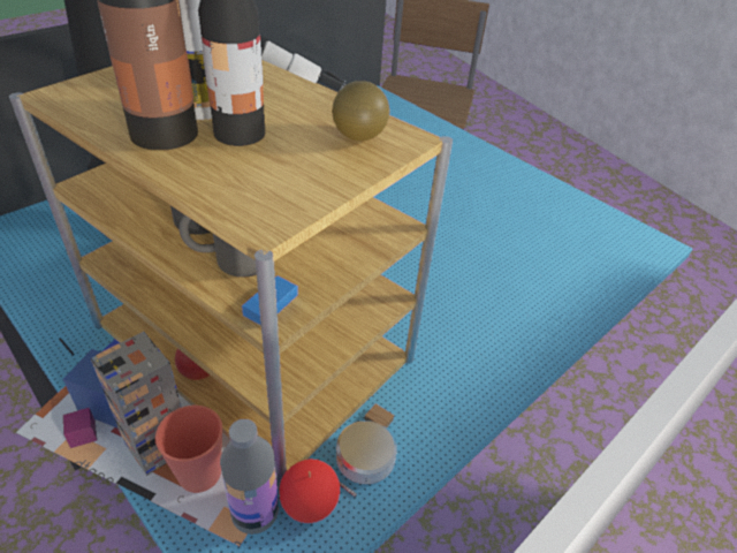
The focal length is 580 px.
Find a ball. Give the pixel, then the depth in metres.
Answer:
(361, 111), 0.640 metres

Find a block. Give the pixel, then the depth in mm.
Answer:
(379,416), 878 mm

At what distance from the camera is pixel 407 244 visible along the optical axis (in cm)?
76.2

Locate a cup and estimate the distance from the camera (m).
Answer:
(190,441), 0.801 m

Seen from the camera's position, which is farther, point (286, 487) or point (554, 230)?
point (554, 230)

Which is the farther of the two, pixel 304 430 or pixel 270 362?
pixel 304 430

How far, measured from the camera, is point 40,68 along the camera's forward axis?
43.33 inches

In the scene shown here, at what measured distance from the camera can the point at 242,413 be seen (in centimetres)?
86.8

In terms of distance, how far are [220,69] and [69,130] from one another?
205 millimetres

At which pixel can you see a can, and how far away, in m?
(366, 452), 0.809 m

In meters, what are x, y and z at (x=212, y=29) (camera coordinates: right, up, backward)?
(-0.154, 0.245, -0.577)

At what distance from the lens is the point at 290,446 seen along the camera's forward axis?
0.83m

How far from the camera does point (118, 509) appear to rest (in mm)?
1673

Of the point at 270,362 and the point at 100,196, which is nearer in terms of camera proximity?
the point at 270,362

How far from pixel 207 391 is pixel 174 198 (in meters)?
0.40

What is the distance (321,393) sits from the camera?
2.962ft

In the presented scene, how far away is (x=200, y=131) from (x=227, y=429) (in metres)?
0.42

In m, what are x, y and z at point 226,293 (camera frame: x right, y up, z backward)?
(-0.165, -0.019, -0.675)

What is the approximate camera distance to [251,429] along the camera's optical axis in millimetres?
648

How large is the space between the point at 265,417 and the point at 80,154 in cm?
83.6

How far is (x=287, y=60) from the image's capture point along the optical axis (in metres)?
1.05
